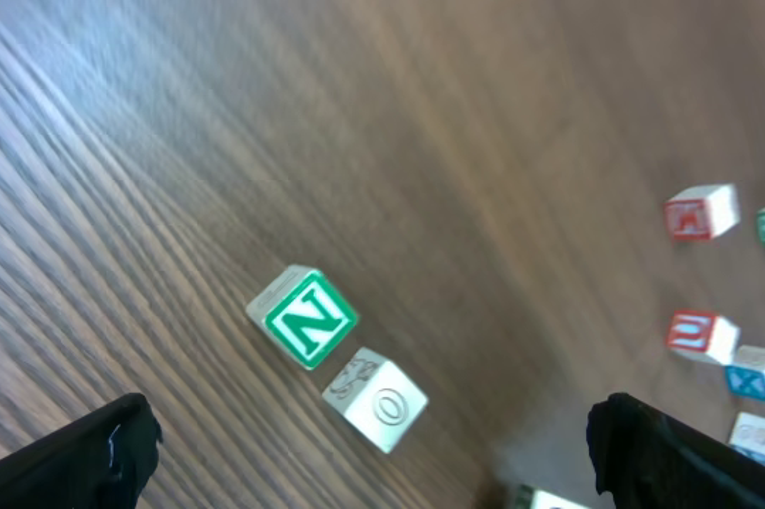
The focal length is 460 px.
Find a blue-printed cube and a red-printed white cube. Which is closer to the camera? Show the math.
Blue-printed cube: pixel (758, 376), depth: about 36.3 cm
Red-printed white cube: pixel (701, 338), depth: about 32.4 cm
Compare the depths: 32.4 < 36.3
Answer: red-printed white cube
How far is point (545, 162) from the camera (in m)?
0.279
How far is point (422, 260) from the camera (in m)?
0.239
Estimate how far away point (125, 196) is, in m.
0.176
